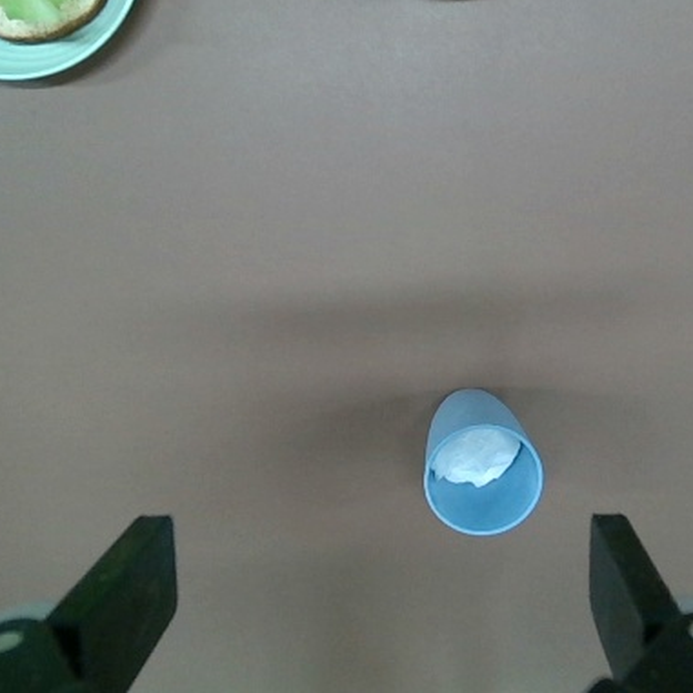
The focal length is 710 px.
- fingers to the duller cup seen at [484, 461] how far
Answer in centimetres.
= 37.7
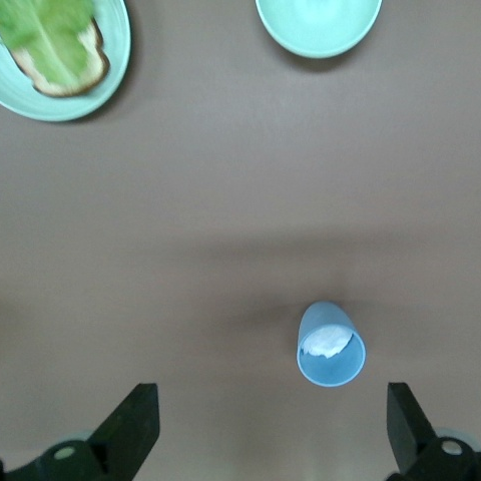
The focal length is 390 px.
- fingers to the pale green bowl seen at [318, 19] how far
Answer in centimetres.
= 44.0
